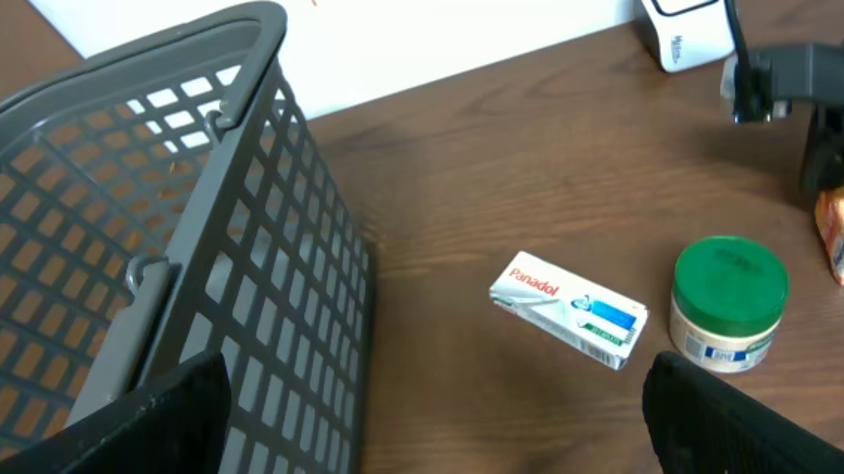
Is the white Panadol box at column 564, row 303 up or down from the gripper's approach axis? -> Down.
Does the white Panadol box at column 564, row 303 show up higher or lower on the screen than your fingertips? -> Higher.
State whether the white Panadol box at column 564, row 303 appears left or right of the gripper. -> Right.
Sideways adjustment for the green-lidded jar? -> 18.7 centimeters to the right.
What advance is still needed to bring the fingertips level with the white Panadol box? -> Roughly 24.9 centimeters.
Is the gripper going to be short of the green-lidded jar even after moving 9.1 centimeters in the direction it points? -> Yes.
